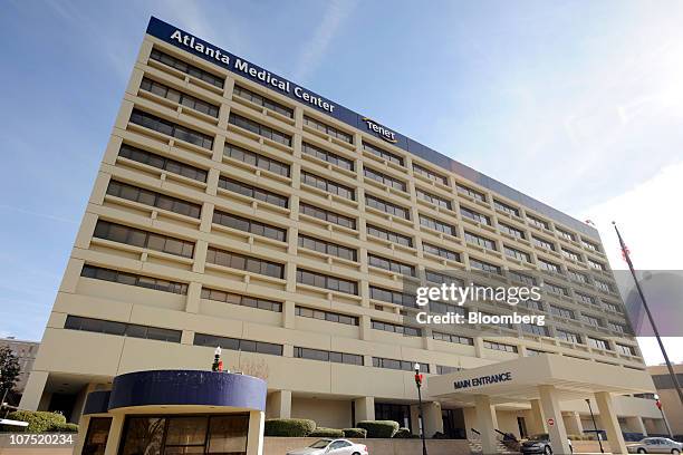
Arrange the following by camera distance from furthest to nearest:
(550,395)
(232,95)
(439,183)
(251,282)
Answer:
(439,183) → (232,95) → (251,282) → (550,395)

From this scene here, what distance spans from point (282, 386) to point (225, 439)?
1490cm

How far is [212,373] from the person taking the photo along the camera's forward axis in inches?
594

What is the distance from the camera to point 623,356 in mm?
62406

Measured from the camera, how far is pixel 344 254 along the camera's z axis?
4006 centimetres

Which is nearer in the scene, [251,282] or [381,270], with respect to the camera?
[251,282]

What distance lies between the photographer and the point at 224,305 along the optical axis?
31.4 m

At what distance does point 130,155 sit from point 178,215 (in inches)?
237

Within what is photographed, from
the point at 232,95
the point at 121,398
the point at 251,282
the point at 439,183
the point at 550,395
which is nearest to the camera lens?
the point at 121,398

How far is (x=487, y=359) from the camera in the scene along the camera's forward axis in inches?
1718

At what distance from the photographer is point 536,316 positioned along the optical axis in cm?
5244

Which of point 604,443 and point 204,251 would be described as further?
point 604,443

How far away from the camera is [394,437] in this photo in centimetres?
3052

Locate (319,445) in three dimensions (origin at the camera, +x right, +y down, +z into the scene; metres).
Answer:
(-1.02, 10.20, 19.91)

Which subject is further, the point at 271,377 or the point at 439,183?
the point at 439,183

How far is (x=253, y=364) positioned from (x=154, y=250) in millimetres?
10675

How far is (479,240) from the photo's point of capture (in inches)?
2083

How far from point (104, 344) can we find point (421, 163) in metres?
38.9

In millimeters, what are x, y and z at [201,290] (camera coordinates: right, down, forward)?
(-10168, 4578, 30906)

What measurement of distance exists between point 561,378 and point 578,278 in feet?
146

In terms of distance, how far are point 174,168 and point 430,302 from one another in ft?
89.0

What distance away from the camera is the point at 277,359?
30.8m

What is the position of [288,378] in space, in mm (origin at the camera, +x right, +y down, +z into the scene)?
(-3829, 10923, 30750)
